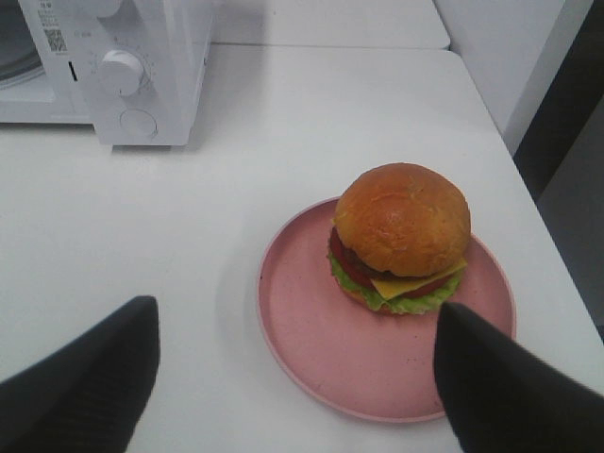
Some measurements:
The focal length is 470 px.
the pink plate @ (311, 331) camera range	15 in
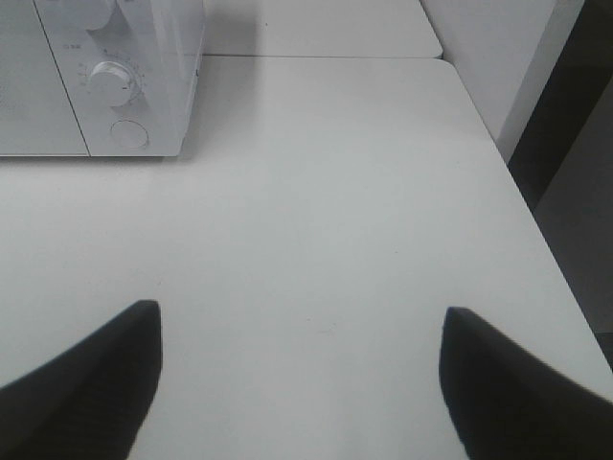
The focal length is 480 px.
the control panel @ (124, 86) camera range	17 in
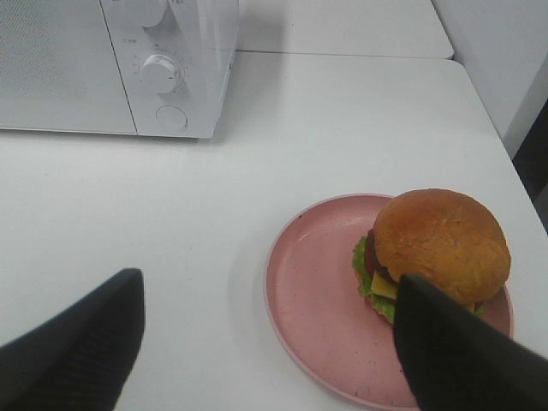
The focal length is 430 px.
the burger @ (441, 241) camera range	12 in
